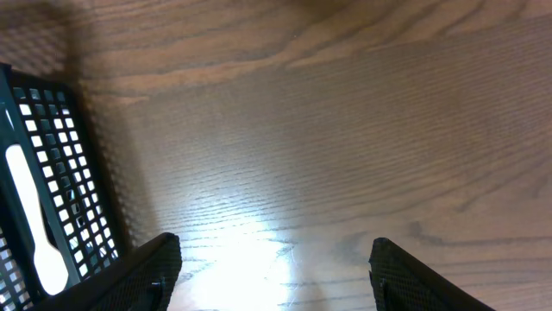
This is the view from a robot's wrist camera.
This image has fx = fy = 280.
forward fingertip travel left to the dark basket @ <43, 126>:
13.7 centimeters.
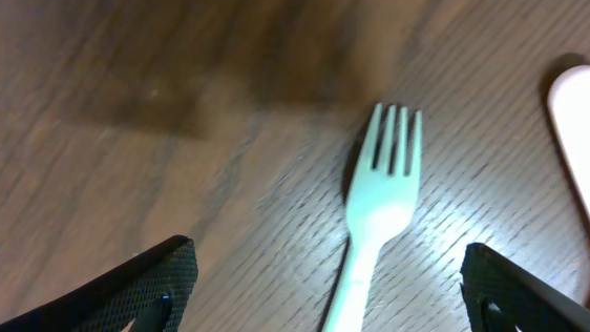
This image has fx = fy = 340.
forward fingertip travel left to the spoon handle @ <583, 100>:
4.8 centimeters.
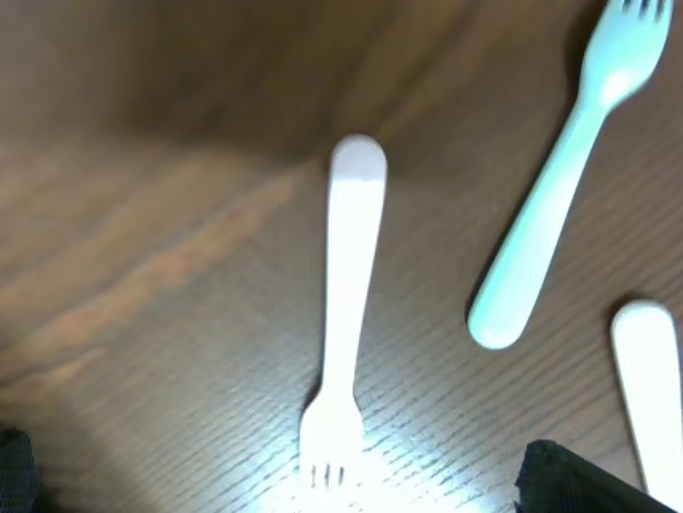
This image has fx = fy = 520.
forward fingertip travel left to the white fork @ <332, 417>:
10.6 centimeters.
